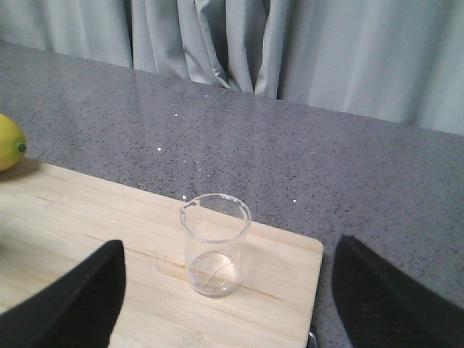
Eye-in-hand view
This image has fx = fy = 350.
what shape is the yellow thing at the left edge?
the part you can see is rounded, like a lemon or similar fruit.
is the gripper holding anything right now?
no, it doesn't look like it's holding anything, its dark fingers are apart with nothing gripped between them.
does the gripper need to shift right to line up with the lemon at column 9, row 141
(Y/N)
N
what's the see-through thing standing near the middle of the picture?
it's a small clear cup or glass.
